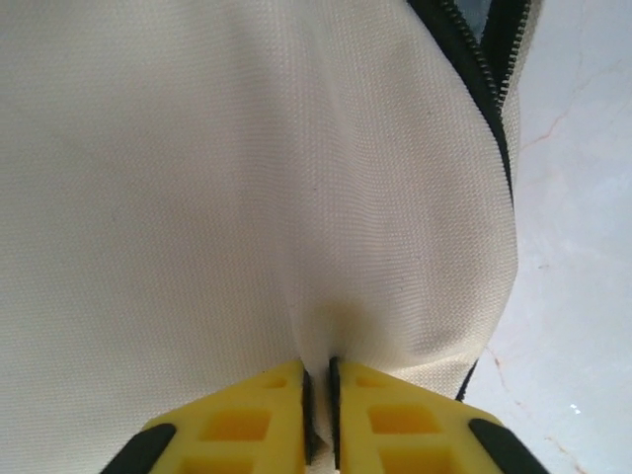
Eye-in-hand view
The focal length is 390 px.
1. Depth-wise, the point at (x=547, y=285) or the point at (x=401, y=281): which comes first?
the point at (x=401, y=281)
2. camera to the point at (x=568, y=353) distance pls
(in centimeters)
approximately 15.2 centimetres
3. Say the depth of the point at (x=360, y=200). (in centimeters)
approximately 10.2 centimetres
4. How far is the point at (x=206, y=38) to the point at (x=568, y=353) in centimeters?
approximately 17.1 centimetres
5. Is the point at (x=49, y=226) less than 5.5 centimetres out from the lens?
no
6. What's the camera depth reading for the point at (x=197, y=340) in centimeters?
approximately 12.6 centimetres
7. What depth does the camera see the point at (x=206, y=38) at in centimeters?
approximately 10.7 centimetres
